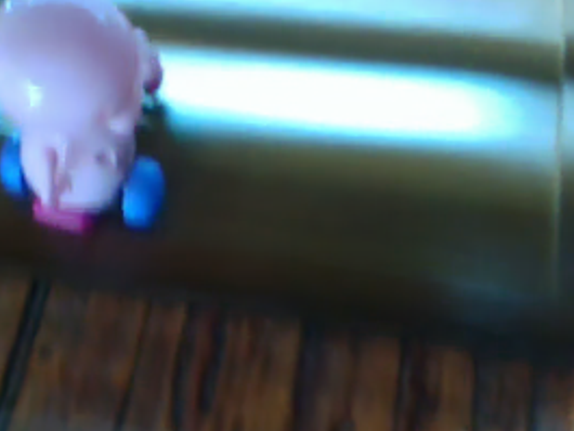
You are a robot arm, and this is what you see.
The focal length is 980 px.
Could you tell me how far apart the point seen at [386, 189] and the point at [89, 221] really are? Tell me briefly. Answer: Best guess: 111 millimetres.
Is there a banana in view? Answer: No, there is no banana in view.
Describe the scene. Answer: A shiny pink plastic toy with blue and darker pink parts is at the upper left, against a smooth, dark brownish surface with a bright glare across it. Below is a brown wood-look surface with dark lines. The image is quite blurry.
The point at [59, 63] is less than 200 millimetres from camera, true? Answer: no
Need depth of the point at [367, 187] from the camera. Answer in a sentence. Answer: The depth is 371 millimetres.
Tell me the distance from the viewpoint to the point seen at [386, 189]. Tell me briefly. Answer: 371 millimetres or so.
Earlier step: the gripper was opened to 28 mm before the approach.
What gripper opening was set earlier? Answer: 28 mm
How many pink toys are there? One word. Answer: One
